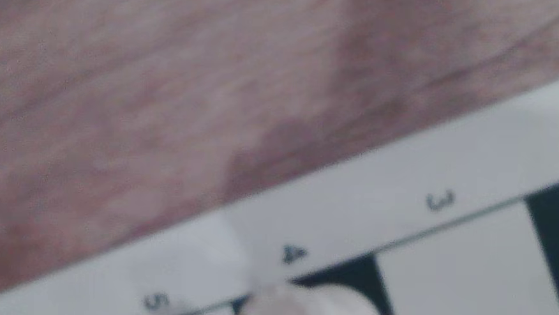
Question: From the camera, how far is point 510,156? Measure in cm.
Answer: Somewhere near 19cm.

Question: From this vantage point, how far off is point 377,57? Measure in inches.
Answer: The camera is 8in from point 377,57.

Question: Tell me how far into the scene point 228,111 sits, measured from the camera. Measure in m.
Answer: Close to 0.21m.

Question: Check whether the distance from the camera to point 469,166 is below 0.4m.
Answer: Yes.

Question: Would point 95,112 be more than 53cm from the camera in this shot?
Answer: No.

